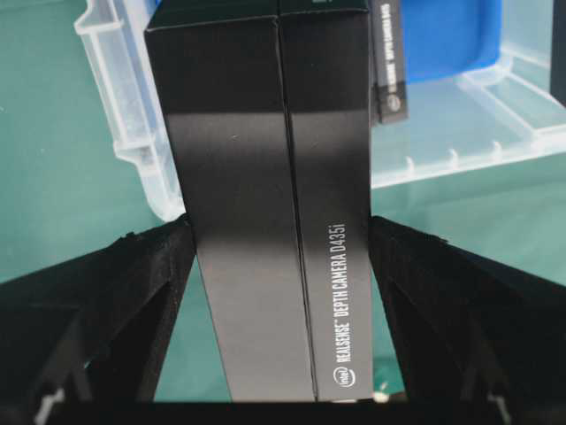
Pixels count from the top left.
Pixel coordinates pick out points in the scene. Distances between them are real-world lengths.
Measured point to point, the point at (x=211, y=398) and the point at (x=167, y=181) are 383mm apart.
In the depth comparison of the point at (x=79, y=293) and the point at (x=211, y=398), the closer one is the point at (x=79, y=293).
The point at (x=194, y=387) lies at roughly 646mm from the camera.
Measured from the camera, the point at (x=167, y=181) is 360mm away.
